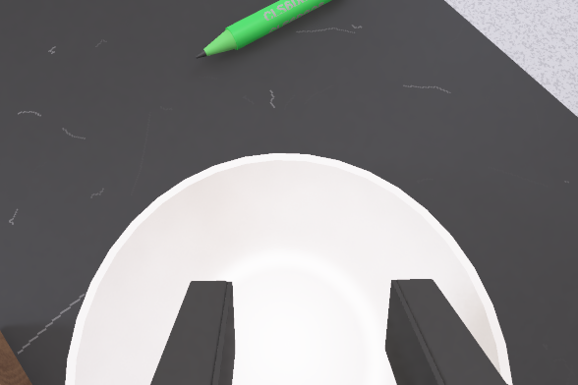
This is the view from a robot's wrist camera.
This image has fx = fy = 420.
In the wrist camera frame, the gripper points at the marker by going up.
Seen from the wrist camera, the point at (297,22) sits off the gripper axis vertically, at 6.9 centimeters up.
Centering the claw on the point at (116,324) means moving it 6.6 centimeters left and 3.1 centimeters down.
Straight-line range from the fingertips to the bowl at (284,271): 6.1 centimeters.
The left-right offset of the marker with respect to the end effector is 0.6 centimeters left.
